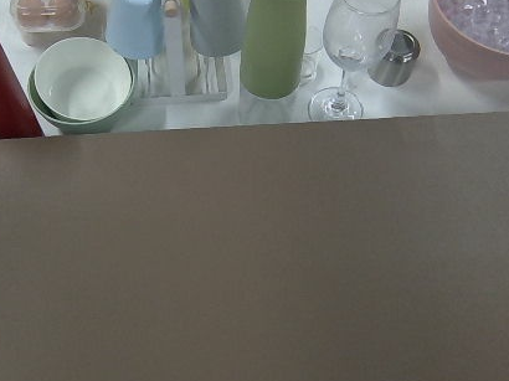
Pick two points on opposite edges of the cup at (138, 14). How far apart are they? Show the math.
Physical size ≈ 6.4 cm
Endpoints: (108, 14), (162, 14)
Apparent size = 162 − 108 = 54 px
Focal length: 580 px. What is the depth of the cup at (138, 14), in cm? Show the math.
Depth = focal length × physical size / apparent size = 580 × 6.4 / 54 = 68.7 cm
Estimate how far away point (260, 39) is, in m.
0.589
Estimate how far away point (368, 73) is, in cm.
77.6
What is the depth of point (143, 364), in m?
0.510
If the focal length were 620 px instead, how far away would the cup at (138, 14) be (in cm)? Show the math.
Depth = focal length × physical size / apparent size = 620 × 6.4 / 54 = 73.5 cm
